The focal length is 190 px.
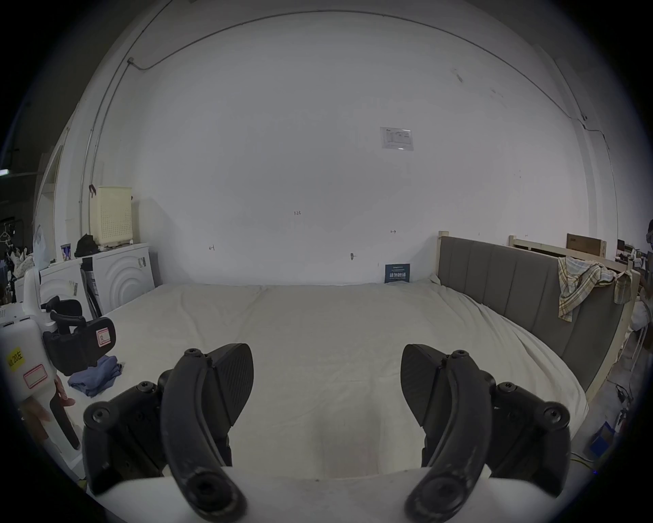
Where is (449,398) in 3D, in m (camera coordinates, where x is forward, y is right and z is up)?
(0.053, 0.049, -0.054)

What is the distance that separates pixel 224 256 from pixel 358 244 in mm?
924

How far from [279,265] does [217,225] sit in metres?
0.534

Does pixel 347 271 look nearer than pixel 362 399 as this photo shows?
No

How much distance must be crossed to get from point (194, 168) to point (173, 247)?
638 millimetres

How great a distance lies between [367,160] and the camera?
1109 millimetres

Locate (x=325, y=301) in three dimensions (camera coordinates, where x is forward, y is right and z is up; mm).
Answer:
(952, -4, -198)

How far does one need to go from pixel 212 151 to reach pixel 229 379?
1532 millimetres

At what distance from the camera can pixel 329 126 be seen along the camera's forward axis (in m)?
1.063

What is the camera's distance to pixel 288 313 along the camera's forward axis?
817 millimetres

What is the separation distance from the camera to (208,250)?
1.234m

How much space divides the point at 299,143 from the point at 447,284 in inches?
49.84

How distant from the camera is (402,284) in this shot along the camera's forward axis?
116.0 centimetres

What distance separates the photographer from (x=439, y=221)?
117.4 cm

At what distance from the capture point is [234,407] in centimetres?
7.4

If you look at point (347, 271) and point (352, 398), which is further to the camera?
point (347, 271)

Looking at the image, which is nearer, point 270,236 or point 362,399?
point 362,399

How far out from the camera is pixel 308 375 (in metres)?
0.454

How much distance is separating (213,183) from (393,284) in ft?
4.594

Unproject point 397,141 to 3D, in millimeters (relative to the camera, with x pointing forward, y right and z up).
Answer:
(1074, 473, 802)

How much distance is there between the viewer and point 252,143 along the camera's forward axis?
3.564 feet
